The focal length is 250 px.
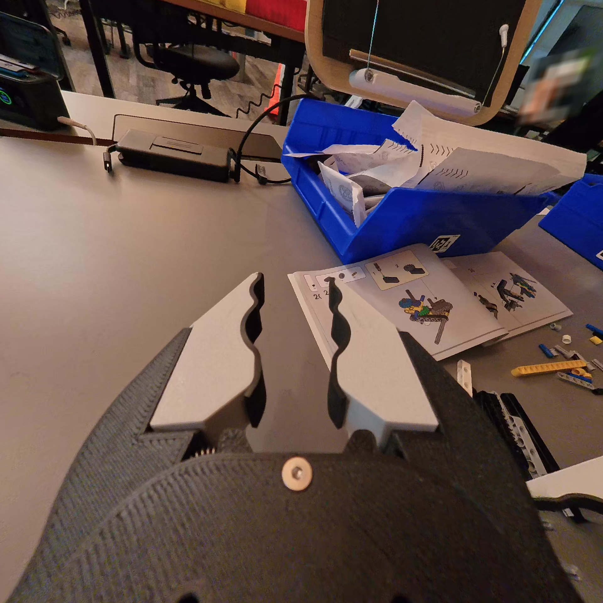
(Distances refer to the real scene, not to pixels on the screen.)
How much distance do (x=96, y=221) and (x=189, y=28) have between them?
1.52 meters

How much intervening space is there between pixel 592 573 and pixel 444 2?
1.810 ft

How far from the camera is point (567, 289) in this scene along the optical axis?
385 mm

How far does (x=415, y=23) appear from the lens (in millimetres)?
306

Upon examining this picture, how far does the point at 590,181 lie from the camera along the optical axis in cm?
48.4

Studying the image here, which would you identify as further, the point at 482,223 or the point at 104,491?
the point at 482,223

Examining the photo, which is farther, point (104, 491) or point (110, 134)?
point (110, 134)

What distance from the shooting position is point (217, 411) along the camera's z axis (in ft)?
0.21

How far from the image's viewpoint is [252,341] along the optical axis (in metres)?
0.09

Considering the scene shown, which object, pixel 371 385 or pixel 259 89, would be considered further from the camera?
pixel 259 89

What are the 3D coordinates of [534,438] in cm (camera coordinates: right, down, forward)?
(18.3, 10.8, 19.9)

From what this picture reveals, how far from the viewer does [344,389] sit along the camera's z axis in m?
0.07

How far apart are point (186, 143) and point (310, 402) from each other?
360 millimetres

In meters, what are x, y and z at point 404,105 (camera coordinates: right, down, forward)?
(0.143, -0.271, 0.350)

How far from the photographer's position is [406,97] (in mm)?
336

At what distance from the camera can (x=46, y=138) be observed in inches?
12.34

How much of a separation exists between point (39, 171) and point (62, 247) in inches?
4.98
